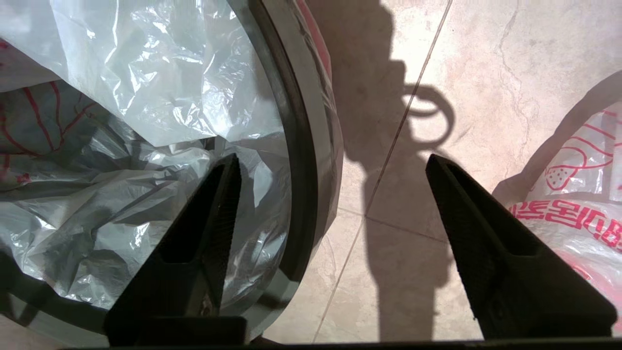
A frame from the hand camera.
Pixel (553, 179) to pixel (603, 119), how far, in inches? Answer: About 2.7 in.
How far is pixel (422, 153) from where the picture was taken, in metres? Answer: About 0.388 m.
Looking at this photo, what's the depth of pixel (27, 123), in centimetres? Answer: About 22.1 cm.
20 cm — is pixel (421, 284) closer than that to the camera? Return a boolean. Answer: False
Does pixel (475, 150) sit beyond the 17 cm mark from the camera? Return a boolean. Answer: True
